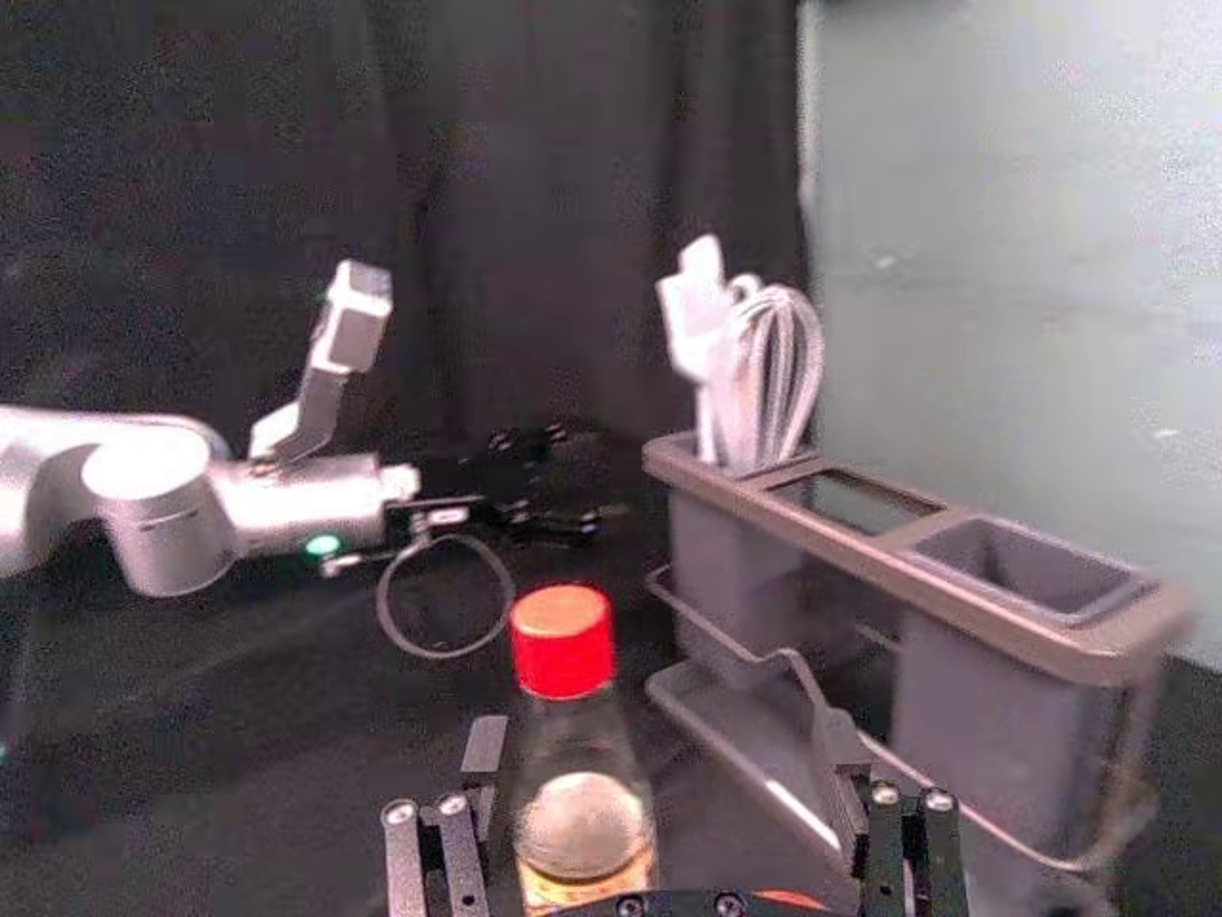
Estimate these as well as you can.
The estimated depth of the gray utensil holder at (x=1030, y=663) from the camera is 23.5 cm.
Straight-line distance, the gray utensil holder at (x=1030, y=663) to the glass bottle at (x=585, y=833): 14.7 cm.
